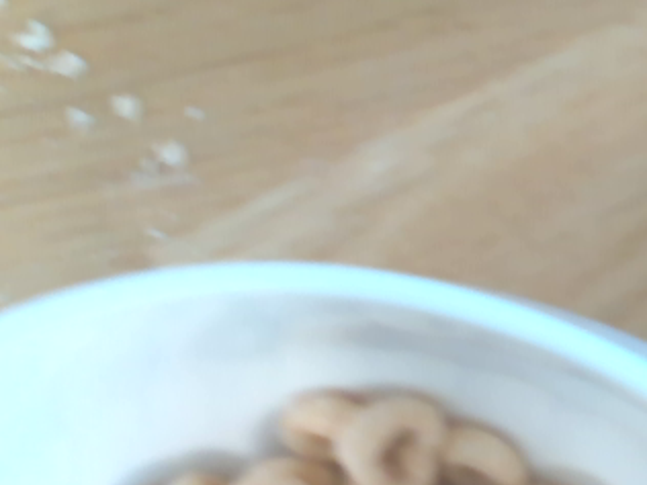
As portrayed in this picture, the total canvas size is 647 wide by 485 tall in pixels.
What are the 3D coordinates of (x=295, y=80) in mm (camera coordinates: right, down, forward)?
(-4, -24, 186)

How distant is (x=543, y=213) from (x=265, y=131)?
44 millimetres

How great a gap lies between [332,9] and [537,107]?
0.04m

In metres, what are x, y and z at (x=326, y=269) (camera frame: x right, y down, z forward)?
(0.000, 0.004, 0.171)

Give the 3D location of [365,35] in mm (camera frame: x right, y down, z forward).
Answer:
(6, -30, 182)

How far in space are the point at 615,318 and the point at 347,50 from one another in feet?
0.18

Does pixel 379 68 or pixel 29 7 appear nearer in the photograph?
pixel 379 68

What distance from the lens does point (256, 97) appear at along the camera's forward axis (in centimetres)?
18.8

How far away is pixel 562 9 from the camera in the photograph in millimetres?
172

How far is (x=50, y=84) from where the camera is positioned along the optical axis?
201 mm

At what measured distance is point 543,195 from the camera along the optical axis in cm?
17.0

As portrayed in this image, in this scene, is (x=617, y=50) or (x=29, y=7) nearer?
(x=617, y=50)

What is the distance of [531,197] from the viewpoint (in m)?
0.17

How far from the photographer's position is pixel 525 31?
0.17 meters

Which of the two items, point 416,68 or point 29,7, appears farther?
point 29,7

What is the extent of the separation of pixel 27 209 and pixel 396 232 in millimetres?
60

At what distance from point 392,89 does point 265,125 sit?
2.0 cm

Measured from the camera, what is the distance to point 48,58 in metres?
0.20

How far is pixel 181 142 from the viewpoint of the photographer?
191 mm

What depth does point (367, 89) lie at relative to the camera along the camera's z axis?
18.1cm

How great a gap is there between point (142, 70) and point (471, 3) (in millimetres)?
53
